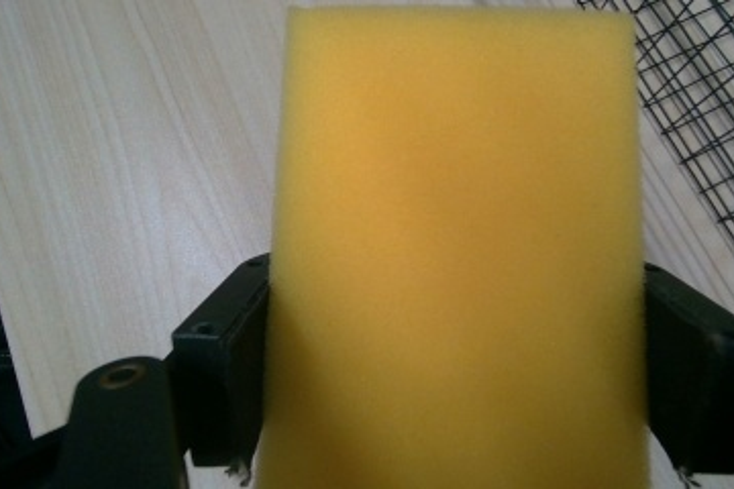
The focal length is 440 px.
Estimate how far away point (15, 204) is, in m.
0.169
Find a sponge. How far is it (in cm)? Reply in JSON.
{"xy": [459, 253], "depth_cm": 7.6}
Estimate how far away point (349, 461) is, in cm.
7.5
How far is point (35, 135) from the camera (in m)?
0.175
